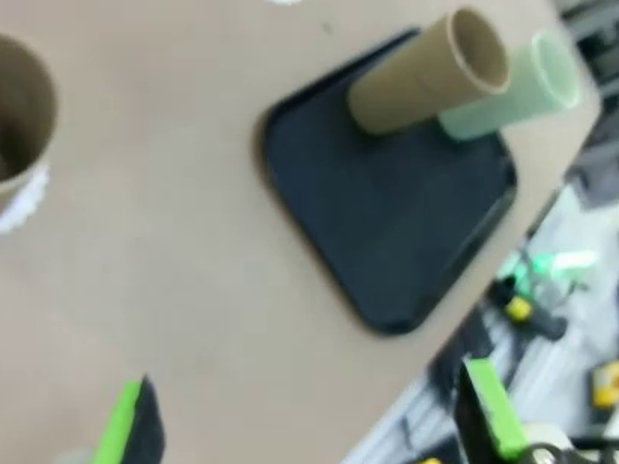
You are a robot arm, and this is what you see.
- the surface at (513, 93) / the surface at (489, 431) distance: 20.0 inches
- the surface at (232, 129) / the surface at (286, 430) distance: 10.7 inches
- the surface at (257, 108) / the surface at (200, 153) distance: 3.0 inches
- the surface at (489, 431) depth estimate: 4.3 inches
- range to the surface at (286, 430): 18.2 inches
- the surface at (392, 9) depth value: 25.2 inches
